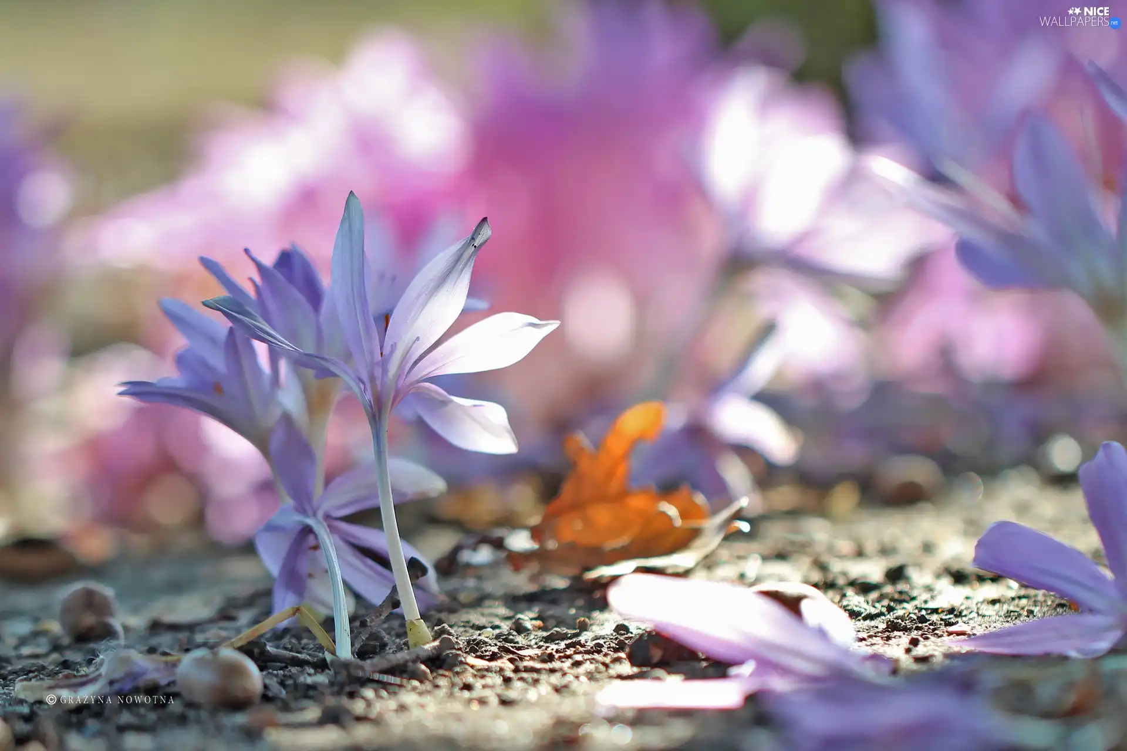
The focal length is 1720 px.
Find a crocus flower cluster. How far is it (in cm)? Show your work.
Position in the image: (311, 393)
Endpoints: (338, 653), (358, 200)
Span in the image = √((358 − 338)² + (653 − 200)²) = 453 px
True span ≈ 10.2 cm
Depth = focal length × true span ÷ span in the image = 1720 × 10.2 ÷ 453 = 38.7 cm
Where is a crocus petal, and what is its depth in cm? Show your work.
Position in the image: (728, 624)
Endpoints: (611, 585), (857, 665)
Span in the image = √((857 − 611)² + (665 − 585)²) = 259 px
True span ≈ 5.0 cm
Depth = focal length × true span ÷ span in the image = 1720 × 5.0 ÷ 259 = 33.2 cm
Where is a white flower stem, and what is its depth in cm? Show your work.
Position in the image: (394, 540)
Endpoints: (373, 416), (416, 645)
Span in the image = √((416 − 373)² + (645 − 416)²) = 233 px
True span ≈ 5.0 cm
Depth = focal length × true span ÷ span in the image = 1720 × 5.0 ÷ 233 = 36.9 cm
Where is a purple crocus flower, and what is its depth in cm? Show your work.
Position in the image: (408, 359)
Endpoints: (354, 194), (428, 639)
Span in the image = √((428 − 354)² + (639 − 194)²) = 451 px
True span ≈ 9.7 cm
Depth = focal length × true span ÷ span in the image = 1720 × 9.7 ÷ 451 = 37.0 cm
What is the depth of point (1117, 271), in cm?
42.8
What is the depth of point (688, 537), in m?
0.453
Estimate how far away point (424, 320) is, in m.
0.368
